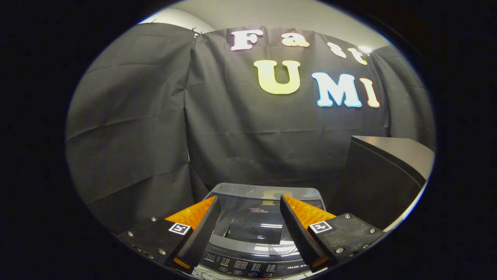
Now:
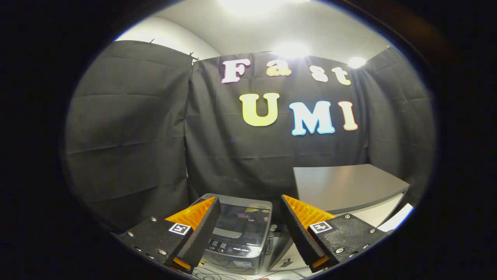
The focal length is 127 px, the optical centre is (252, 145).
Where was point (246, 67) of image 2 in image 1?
[258, 36]
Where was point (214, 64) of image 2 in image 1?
[221, 35]
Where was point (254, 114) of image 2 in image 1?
[272, 81]
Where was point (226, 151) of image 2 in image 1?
[240, 125]
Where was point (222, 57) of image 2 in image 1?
[230, 29]
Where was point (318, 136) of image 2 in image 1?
[345, 109]
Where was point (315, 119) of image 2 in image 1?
[341, 90]
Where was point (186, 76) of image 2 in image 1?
[187, 46]
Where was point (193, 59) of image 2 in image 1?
[195, 33]
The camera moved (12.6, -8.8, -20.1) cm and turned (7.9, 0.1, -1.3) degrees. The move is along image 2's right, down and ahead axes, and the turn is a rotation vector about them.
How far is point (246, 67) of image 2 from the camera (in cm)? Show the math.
Match in image 1: (258, 36)
Lens distortion: too large to triangulate
Estimated depth ~ 99.3 cm
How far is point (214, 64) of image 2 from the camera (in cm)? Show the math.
Match in image 1: (221, 35)
Lens distortion: too large to triangulate
Estimated depth ~ 99.2 cm
